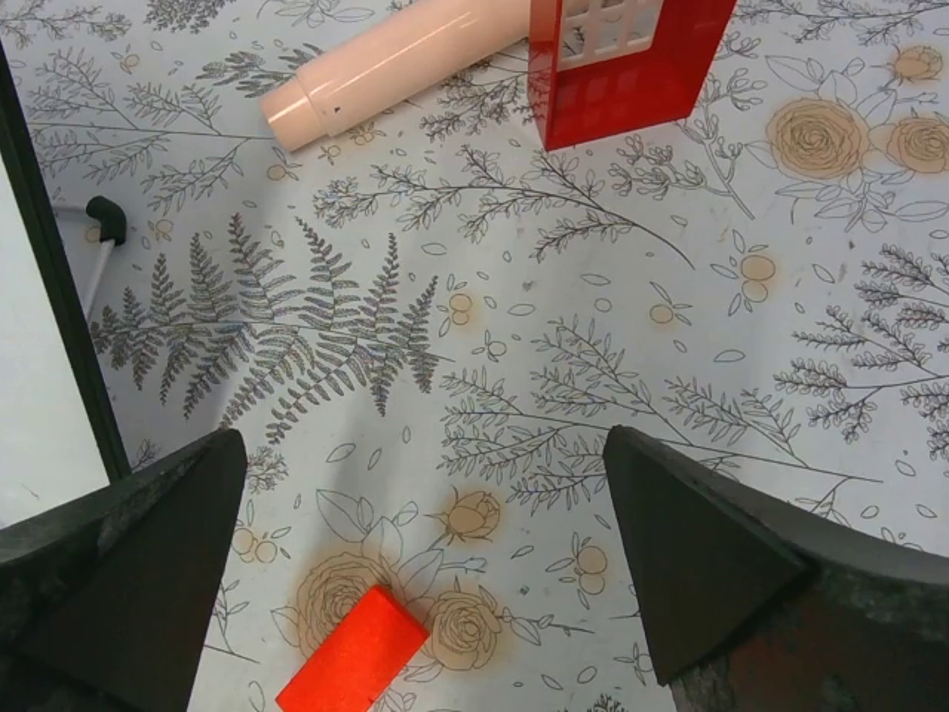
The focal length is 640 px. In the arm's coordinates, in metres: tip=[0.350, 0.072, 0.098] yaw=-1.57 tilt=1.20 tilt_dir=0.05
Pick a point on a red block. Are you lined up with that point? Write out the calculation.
Red block: pixel (371, 645)
Where the gripper would land if lowered vertically: (457, 491)
Gap right in the picture ≈ -0.029 m
Gap up in the picture ≈ -0.053 m
Picture right, in the arm's axes = (cos(yaw), sin(yaw)) = (cos(-1.57), sin(-1.57)) = (0.001, -1.000)
Picture up, in the arm's axes = (-sin(yaw), cos(yaw)) = (1.000, 0.001)
Move = gap right × picture right + gap up × picture up = -0.029 × (0.001, -1.000) + (-0.053) × (1.000, 0.001) = (-0.053, 0.029) m
Goal = tip + move = (0.350, 0.072) + (-0.053, 0.029) = (0.297, 0.101) m
Length of the move = √((-0.053)² + 0.029²) = 0.060 m
Lined up (within 0.02 m)? 0.060 ≥ 0.02, so no
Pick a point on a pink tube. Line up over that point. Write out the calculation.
Pink tube: pixel (441, 33)
Where the gripper would land if lowered vertically: (457, 491)
Gap right in the picture ≈ -0.002 m
Gap up in the picture ≈ 0.183 m
Picture right, in the arm's axes = (cos(yaw), sin(yaw)) = (cos(-1.57), sin(-1.57)) = (0.001, -1.000)
Picture up, in the arm's axes = (-sin(yaw), cos(yaw)) = (1.000, 0.001)
Move = gap right × picture right + gap up × picture up = -0.002 × (0.001, -1.000) + 0.183 × (1.000, 0.001) = (0.183, 0.002) m
Goal = tip + move = (0.350, 0.072) + (0.183, 0.002) = (0.533, 0.074) m
Length of the move = √(0.183² + 0.002²) = 0.183 m
Lined up already (within 0.02 m)? 0.183 ≥ 0.02, so no
